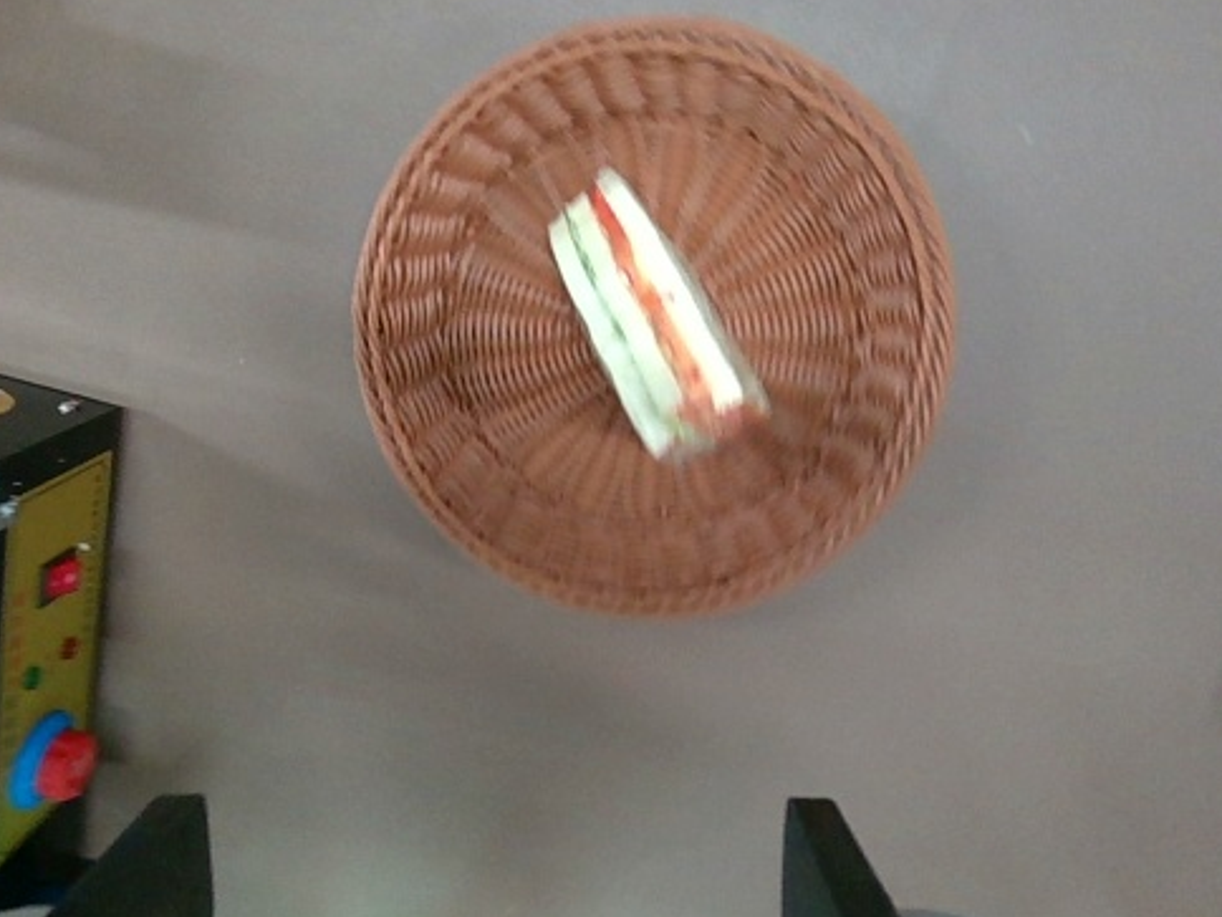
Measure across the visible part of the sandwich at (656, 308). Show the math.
Actual span ~ 5.5 cm
Opposite edges: (595, 345), (699, 283)
Span in the image = sqrt((699 - 595)**2 + (345 - 283)**2) = 121 px
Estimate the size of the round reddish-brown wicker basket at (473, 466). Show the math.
Actual span ~ 28.8 cm
Opposite edges: (357, 318), (953, 318)
Span in the image = 953 - 357 = 596 px
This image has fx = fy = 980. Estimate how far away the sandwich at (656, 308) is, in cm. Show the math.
Depth = focal length * actual span / span in the image = 980 * 5.5 / 121 = 44.5 cm
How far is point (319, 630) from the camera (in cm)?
60.6
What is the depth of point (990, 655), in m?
0.575
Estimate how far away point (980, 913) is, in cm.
63.1
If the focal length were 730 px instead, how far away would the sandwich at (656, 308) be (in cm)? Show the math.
Depth = focal length * actual span / span in the image = 730 * 5.5 / 121 = 33.2 cm
